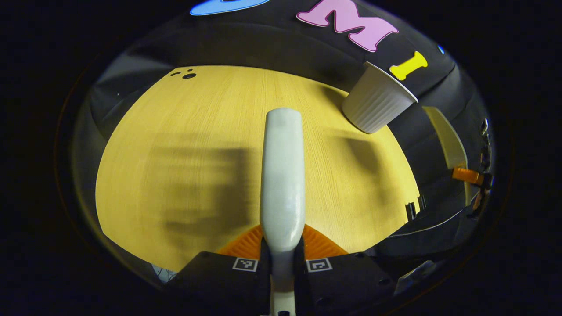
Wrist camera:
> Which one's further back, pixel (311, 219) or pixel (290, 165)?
pixel (311, 219)
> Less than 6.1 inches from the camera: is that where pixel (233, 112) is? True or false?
false
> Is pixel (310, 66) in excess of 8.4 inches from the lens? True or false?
true
